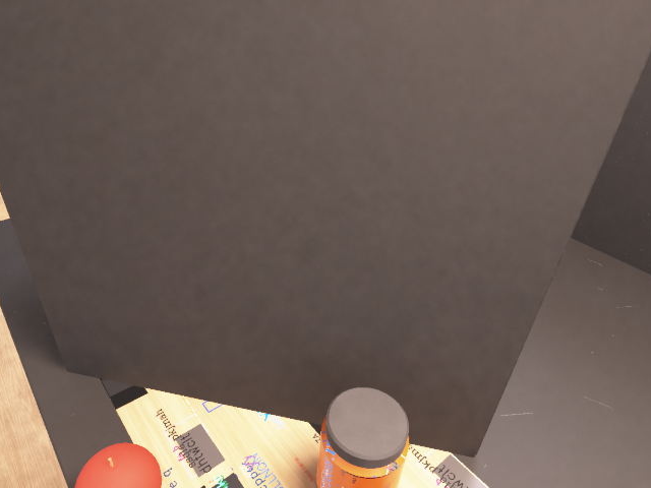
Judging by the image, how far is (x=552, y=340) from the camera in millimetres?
637

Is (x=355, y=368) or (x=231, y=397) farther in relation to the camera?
(x=231, y=397)

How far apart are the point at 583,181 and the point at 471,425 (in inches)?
10.53

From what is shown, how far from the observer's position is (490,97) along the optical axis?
288 mm

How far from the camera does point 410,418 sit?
0.468m

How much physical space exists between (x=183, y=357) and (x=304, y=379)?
131 mm

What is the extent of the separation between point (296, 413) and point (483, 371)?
8.03 inches

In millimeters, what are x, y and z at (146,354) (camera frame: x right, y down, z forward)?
(-192, 119, 491)

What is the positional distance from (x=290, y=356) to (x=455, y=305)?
0.552ft

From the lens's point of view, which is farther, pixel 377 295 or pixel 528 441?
pixel 528 441

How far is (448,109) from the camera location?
0.974 ft

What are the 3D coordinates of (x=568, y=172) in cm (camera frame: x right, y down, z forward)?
(15.9, -4.7, 30.5)

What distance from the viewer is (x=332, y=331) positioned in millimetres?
423

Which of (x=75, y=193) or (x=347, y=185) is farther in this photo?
(x=75, y=193)

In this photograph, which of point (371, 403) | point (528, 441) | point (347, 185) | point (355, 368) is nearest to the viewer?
point (347, 185)

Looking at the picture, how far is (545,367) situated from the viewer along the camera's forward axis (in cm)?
59.4

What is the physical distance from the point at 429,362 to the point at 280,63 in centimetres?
28.5

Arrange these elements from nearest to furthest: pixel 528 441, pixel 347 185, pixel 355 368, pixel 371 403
pixel 347 185 → pixel 371 403 → pixel 355 368 → pixel 528 441

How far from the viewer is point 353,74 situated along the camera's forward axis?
0.296 meters

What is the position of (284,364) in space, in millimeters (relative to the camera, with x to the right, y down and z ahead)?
(-41, 120, 459)

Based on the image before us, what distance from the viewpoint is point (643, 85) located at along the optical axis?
0.705 m

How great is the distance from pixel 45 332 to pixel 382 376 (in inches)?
17.33

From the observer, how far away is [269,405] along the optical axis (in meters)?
0.500
